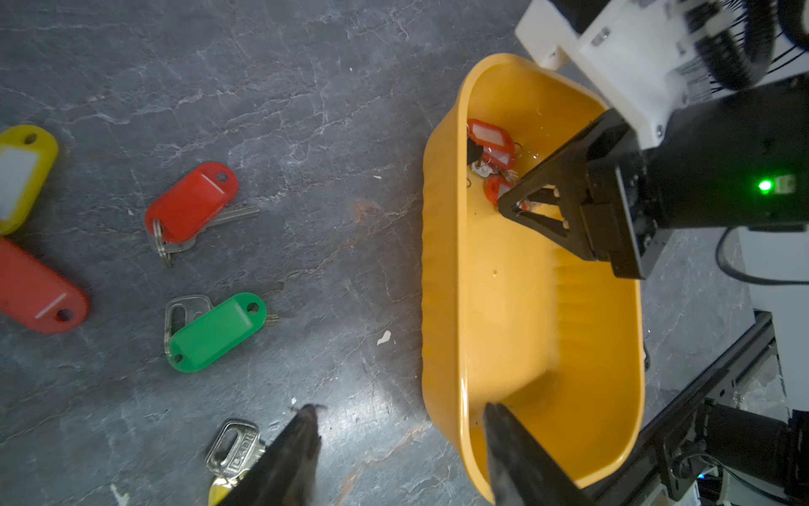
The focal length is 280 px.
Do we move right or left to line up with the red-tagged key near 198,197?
Left.
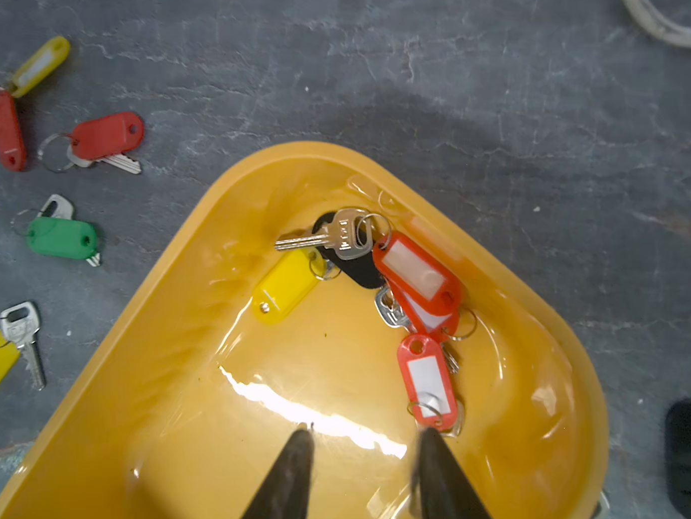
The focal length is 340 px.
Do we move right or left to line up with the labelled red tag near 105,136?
Left.
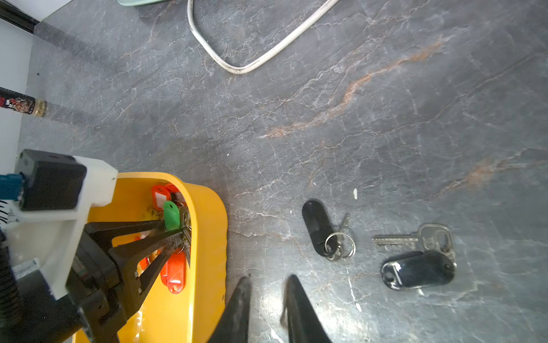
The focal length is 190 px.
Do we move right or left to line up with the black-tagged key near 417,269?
Right.
